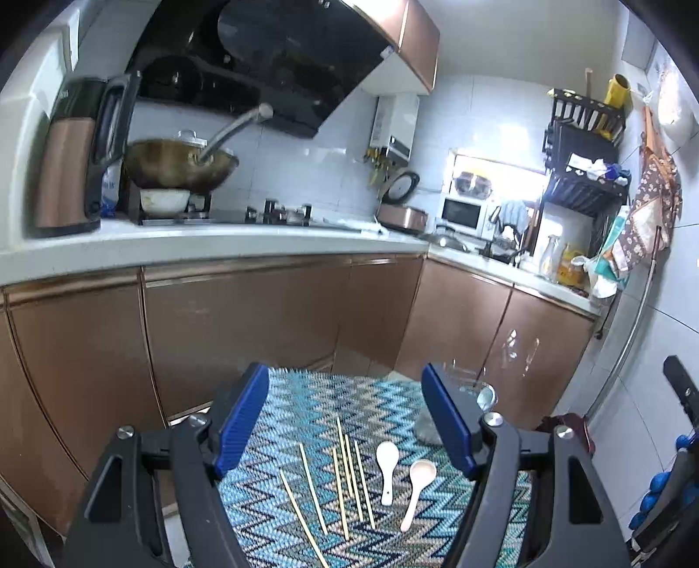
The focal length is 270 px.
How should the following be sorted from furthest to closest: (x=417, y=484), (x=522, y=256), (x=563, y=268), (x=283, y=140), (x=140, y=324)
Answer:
(x=522, y=256) > (x=563, y=268) > (x=283, y=140) > (x=417, y=484) > (x=140, y=324)

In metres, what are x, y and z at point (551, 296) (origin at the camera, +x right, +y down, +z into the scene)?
(0.887, 0.012, 0.910)

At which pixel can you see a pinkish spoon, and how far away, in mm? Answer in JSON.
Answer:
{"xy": [420, 485], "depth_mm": 371}

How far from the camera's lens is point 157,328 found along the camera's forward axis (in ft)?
1.23

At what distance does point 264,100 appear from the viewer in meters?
0.77

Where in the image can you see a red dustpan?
(572, 418)

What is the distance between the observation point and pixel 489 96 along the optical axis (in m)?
1.31

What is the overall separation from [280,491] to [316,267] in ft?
1.66

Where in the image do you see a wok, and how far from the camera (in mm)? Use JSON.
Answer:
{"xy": [179, 166], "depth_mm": 448}

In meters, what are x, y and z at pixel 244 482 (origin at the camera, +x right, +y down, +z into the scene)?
(-0.163, 0.303, 0.330)

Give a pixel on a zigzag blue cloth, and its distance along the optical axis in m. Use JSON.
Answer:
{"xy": [306, 415], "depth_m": 0.520}

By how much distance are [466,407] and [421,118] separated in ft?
6.97

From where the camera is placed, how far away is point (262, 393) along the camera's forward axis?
0.11m

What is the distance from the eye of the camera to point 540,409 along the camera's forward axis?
0.96 meters

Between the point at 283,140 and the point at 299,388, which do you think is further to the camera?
the point at 283,140

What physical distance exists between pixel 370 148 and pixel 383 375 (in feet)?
4.38

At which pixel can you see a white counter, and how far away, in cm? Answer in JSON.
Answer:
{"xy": [219, 245], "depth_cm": 42.2}

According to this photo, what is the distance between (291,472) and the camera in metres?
0.38

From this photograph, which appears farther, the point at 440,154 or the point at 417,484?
the point at 440,154

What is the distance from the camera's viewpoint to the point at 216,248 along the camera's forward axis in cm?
42.0

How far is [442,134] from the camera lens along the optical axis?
1586 mm

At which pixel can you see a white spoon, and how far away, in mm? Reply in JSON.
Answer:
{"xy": [388, 463], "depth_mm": 418}

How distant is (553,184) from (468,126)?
2.760 feet
